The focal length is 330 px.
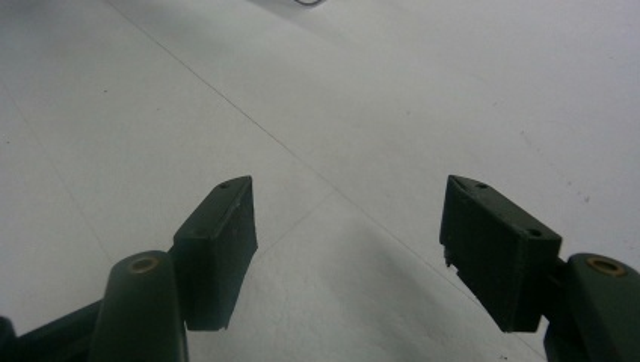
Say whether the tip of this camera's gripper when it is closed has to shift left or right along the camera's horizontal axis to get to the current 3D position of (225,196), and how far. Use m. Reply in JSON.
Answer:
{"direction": "left", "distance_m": 0.033}

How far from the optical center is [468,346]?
115 mm

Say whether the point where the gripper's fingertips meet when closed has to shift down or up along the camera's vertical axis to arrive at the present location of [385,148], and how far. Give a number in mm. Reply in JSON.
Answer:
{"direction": "up", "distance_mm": 23}

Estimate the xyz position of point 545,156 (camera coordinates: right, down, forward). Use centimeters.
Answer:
(10.9, -1.2, 15.7)

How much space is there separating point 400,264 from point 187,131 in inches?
5.11

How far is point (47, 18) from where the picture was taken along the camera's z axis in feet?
0.84

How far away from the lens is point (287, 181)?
15.8cm

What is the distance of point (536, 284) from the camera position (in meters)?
0.07

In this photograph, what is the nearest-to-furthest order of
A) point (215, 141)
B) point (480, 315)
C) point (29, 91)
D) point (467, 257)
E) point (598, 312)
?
point (598, 312)
point (467, 257)
point (480, 315)
point (215, 141)
point (29, 91)

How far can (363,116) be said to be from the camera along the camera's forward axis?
0.583 ft

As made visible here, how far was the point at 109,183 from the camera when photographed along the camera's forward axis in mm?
163

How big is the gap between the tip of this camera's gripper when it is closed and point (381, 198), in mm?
42

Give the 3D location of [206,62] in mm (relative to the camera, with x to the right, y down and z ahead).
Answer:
(-74, -77, 212)

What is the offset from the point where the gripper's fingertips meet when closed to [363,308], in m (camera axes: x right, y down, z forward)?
(0.008, 0.042, 0.012)

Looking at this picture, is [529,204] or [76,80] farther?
[76,80]

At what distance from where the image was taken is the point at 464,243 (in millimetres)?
86

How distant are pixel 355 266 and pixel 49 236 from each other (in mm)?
140

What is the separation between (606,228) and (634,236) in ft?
0.03

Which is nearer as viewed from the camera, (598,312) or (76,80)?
(598,312)

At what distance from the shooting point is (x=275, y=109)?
18.5 cm

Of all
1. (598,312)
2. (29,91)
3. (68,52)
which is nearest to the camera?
(598,312)

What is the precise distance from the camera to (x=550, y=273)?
6.6 cm

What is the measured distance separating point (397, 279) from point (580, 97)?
0.482ft

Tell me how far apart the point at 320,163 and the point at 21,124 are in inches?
7.03

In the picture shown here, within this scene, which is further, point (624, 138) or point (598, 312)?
point (624, 138)

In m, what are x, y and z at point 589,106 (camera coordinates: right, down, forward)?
(0.143, -0.039, 0.172)
